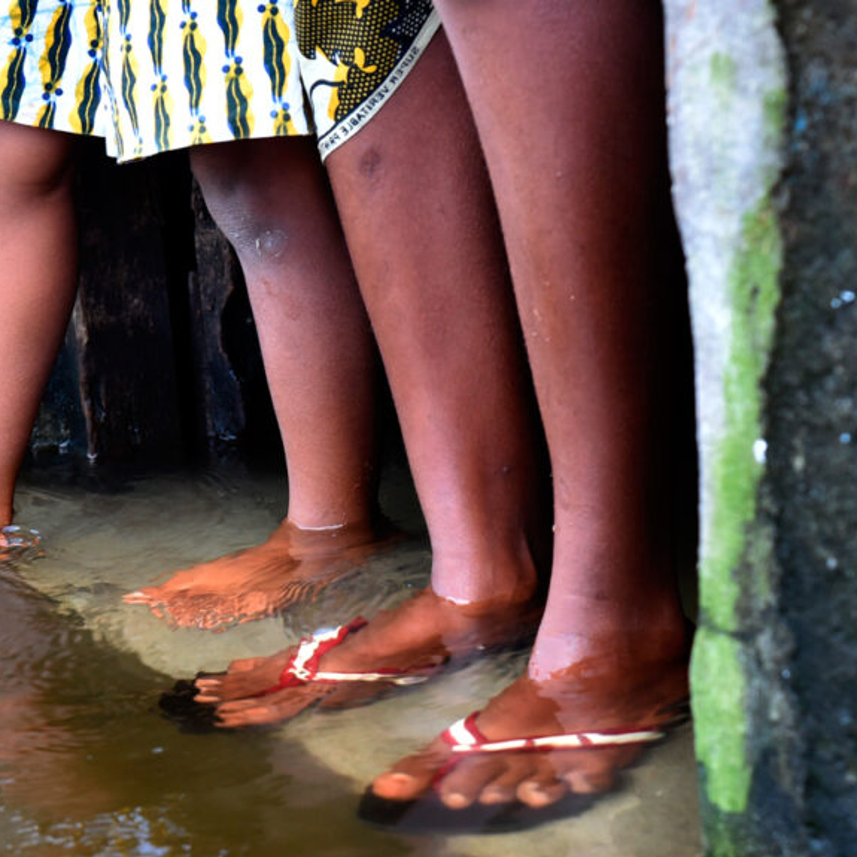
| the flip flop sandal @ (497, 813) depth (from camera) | 1.2 m. |
